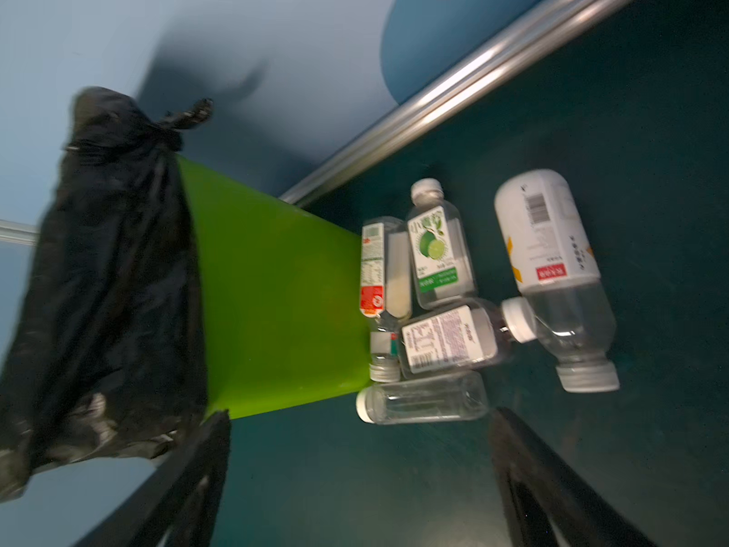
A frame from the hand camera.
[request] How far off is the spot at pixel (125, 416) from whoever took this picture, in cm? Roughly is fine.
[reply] 21 cm
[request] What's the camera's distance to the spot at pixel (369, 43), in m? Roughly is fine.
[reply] 0.34 m
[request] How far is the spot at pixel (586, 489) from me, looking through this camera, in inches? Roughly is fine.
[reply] 3 in
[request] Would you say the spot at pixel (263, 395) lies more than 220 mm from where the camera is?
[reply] yep
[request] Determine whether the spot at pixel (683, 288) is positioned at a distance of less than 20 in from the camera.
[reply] yep
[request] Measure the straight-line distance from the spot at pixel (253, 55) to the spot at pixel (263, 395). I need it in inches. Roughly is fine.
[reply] 14 in
